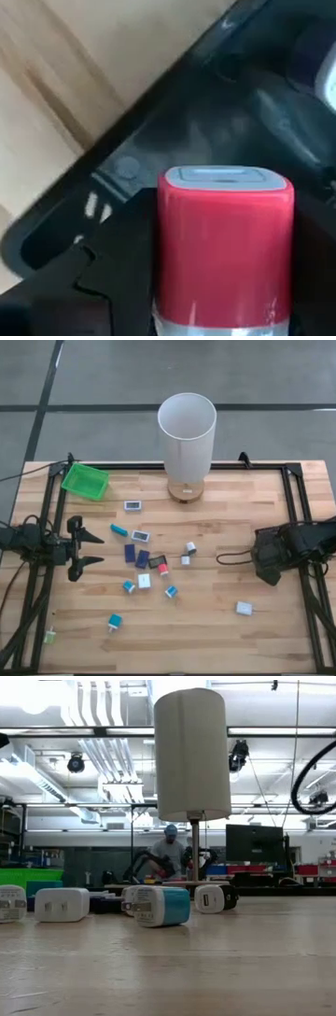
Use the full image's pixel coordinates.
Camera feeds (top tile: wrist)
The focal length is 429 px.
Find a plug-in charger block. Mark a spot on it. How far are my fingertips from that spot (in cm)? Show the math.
Where the fingertips would meet: pixel (227, 212), depth: about 10.9 cm
Plug-in charger block: pixel (226, 252), depth: about 8.3 cm
Ahead = object depth - fingertip depth = 8.3 - 10.9 = -2.6 cm
Right of the fingertips: about -0.3 cm
Down from the fingertips: about 0.4 cm
Total distance = sqrt(ahead^2 + right^2 + down^2) = sqrt((-2.6)^2 + (-0.3)^2 + 0.4^2) = 2.6 cm
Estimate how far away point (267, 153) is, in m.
0.165
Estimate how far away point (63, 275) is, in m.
0.064
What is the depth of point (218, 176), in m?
0.096
